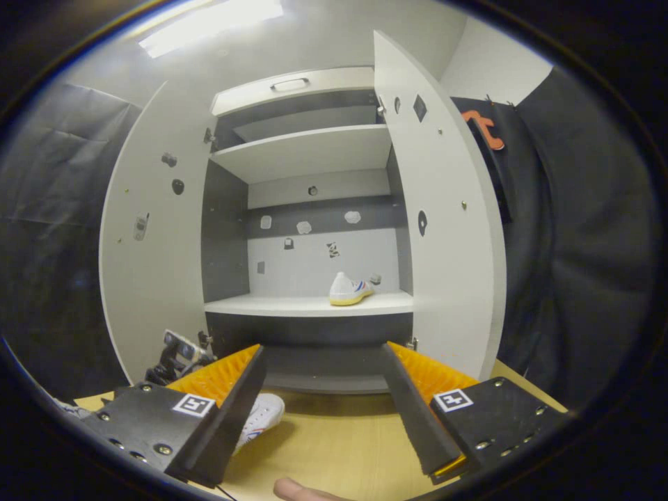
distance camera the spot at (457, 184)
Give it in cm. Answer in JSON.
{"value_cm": 19.6}
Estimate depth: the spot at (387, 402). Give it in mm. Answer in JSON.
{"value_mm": 413}
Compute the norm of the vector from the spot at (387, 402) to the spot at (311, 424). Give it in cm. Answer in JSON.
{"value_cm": 19.2}
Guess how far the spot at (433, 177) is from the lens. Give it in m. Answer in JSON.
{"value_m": 0.258}
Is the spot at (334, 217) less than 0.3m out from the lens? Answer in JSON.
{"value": false}
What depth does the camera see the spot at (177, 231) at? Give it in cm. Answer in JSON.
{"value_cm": 37.4}
